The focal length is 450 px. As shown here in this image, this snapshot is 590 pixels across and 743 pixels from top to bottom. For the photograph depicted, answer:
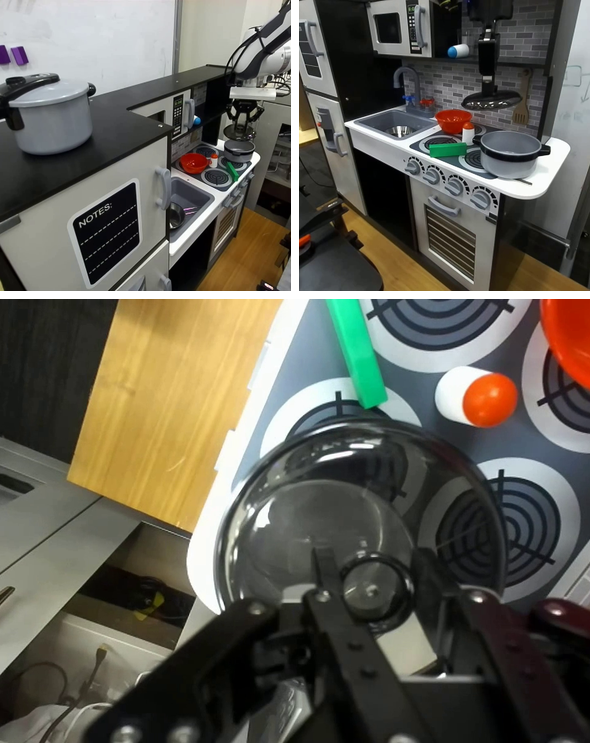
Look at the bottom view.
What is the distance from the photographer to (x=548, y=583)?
356mm

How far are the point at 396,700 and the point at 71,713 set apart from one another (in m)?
0.732

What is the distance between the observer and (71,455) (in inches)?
46.29

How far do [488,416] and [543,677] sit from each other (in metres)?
0.194

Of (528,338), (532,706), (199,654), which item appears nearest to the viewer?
(532,706)

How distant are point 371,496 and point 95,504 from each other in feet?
3.308

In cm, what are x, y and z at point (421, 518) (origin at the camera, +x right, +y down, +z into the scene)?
(5.2, -0.1, 18.4)

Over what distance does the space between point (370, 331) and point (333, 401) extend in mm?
49

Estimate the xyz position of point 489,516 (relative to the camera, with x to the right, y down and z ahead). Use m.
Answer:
(0.081, -0.002, 0.188)

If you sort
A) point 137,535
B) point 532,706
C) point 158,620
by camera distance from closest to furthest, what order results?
1. point 532,706
2. point 158,620
3. point 137,535

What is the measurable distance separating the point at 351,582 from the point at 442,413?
18.4cm

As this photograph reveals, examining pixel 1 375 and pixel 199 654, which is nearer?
pixel 199 654

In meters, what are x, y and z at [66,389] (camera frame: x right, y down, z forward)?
(-0.560, -0.323, 1.112)

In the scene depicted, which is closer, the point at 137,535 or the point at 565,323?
the point at 565,323

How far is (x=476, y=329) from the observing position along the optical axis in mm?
287

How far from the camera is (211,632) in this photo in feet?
0.357

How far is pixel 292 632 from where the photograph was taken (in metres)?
0.119

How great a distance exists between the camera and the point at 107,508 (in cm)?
106.0

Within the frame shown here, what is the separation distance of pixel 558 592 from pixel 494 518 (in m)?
0.220

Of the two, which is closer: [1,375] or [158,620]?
[158,620]

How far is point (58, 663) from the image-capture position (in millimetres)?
763

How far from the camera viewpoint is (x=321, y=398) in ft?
0.995

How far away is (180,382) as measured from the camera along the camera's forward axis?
0.795 metres
